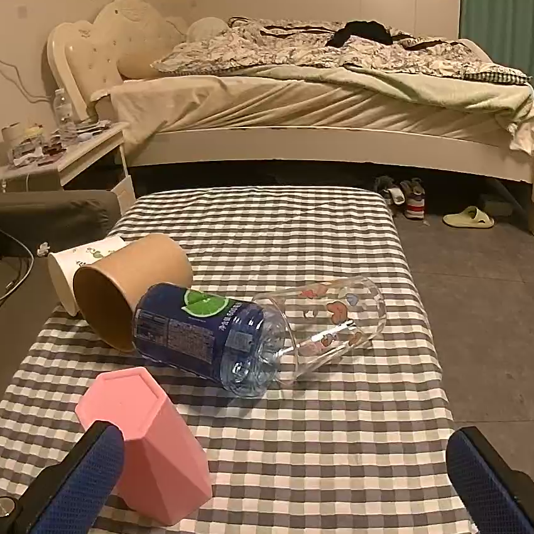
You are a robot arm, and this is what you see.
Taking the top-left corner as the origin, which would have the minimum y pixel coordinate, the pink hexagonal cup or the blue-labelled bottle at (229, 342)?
the blue-labelled bottle
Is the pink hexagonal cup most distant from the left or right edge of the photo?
right
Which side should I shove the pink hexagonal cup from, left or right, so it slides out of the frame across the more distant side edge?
left
